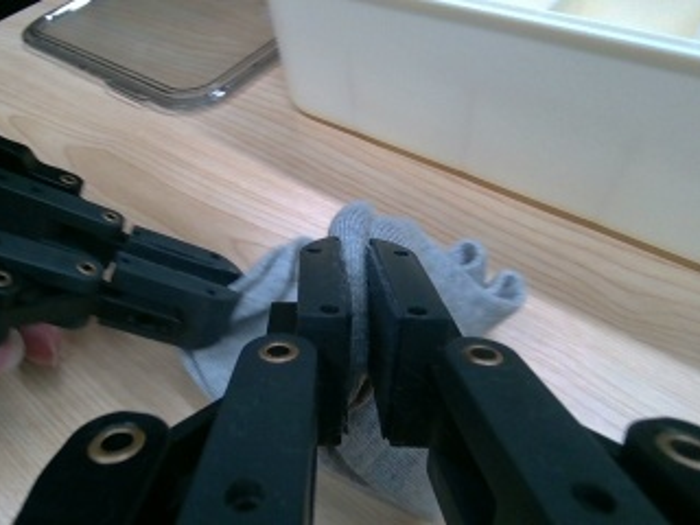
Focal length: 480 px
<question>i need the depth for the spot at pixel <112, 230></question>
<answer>About 5.9 inches</answer>
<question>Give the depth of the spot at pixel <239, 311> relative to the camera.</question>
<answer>About 5.9 inches</answer>
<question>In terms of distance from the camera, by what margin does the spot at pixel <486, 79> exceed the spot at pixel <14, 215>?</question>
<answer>About 1.3 inches</answer>
